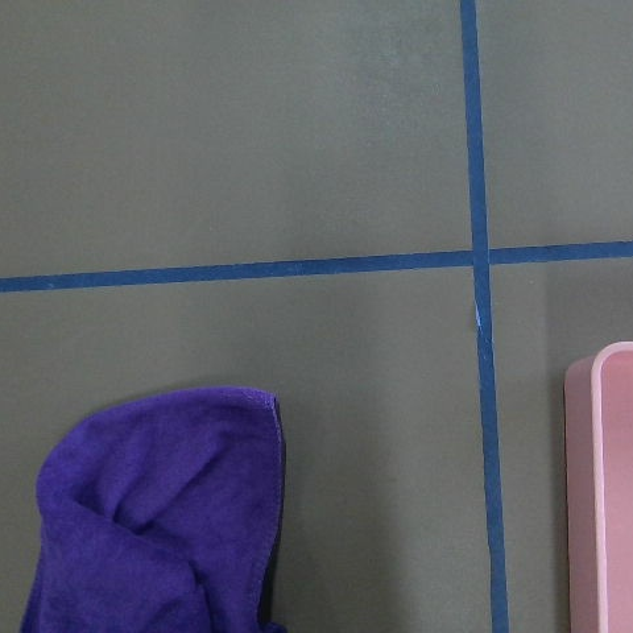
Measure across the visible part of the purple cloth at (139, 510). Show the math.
True span ≈ 14.9 cm
Opposite edges: (40, 510), (280, 510)
Span in pixels = 280 − 40 = 240 px
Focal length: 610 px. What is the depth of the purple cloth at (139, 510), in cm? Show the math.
Distance from the camera = focal length × true span / span in pixels = 610 × 14.9 / 240 = 37.9 cm
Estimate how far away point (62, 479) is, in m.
0.396
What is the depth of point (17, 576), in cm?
41.0
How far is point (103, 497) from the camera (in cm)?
39.5
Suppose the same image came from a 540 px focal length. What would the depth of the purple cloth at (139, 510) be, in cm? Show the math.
Distance from the camera = focal length × true span / span in pixels = 540 × 14.9 / 240 = 33.5 cm
